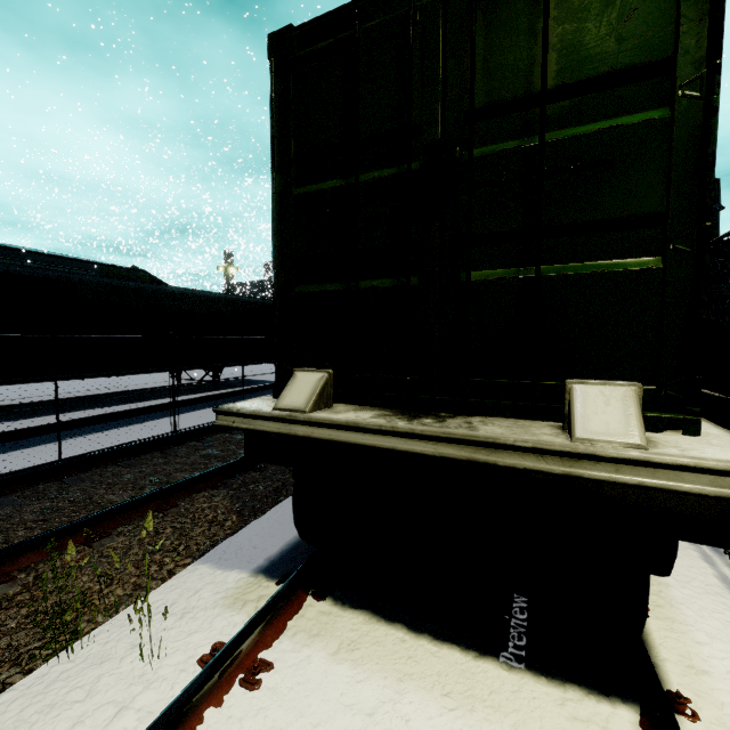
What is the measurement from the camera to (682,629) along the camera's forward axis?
2.35 metres

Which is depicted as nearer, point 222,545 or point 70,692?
point 70,692

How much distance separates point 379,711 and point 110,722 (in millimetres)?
1319

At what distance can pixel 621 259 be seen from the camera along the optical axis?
1883 mm

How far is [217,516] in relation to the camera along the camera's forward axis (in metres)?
4.06

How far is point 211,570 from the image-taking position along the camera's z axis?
3.09 metres

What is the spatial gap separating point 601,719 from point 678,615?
3.90 ft

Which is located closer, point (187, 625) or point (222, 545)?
point (187, 625)

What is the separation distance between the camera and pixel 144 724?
5.78 ft

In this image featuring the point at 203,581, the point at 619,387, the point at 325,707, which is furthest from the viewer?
the point at 203,581

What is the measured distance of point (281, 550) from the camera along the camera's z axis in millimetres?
3244

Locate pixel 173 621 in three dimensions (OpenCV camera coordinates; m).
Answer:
(-1.30, 1.74, 2.48)

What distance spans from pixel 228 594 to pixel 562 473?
98.0 inches

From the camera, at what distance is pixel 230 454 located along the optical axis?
6148 mm

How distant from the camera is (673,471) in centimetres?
143

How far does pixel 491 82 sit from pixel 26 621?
15.1 ft

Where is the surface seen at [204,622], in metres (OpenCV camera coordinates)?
(-1.06, 1.70, 2.42)

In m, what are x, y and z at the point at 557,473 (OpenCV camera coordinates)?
(0.84, 0.48, 1.60)

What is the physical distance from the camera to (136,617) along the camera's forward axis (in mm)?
2596

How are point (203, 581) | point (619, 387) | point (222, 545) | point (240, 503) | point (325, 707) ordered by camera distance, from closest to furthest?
1. point (619, 387)
2. point (325, 707)
3. point (203, 581)
4. point (222, 545)
5. point (240, 503)

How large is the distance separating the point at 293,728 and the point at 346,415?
153 centimetres

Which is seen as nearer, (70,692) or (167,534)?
(70,692)

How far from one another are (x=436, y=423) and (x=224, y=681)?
1770mm
